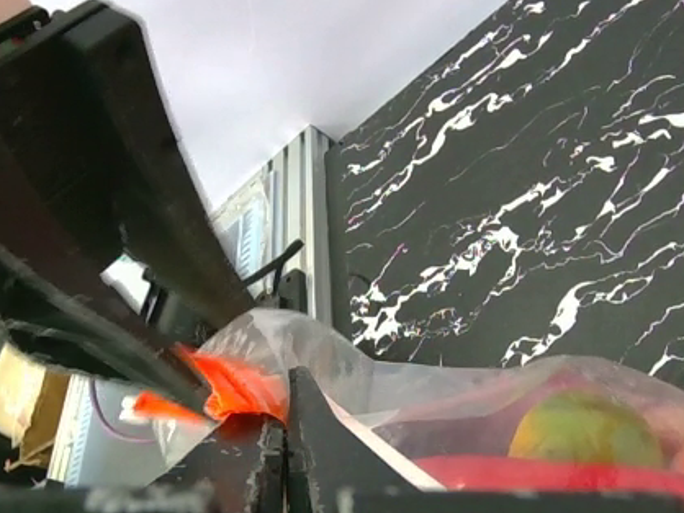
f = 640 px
Find the distance between the surface at (508, 12) and the camera. Answer in inches. Round it. Tell me briefly.
Answer:
The depth of the surface at (508, 12) is 23 inches.
Tell me if the surface at (560, 240) is farther away than the surface at (467, 79). (yes/no)
Answer:
no
is the surface at (241, 437) further away than 2 inches from cam
(yes/no)
Answer:
yes
Give the depth of the surface at (318, 468) relative to the camera. Answer in inches. Round it. Tell me briefly.
Answer:
The surface at (318, 468) has a depth from the camera of 3 inches.
How much distance separates the camera from the surface at (516, 321)? Answer in inches. Round it. Tell me briefly.
Answer:
The depth of the surface at (516, 321) is 16 inches.
Check: the surface at (118, 512) nearer than 2.6 inches to camera? (yes/no)
Answer:
yes
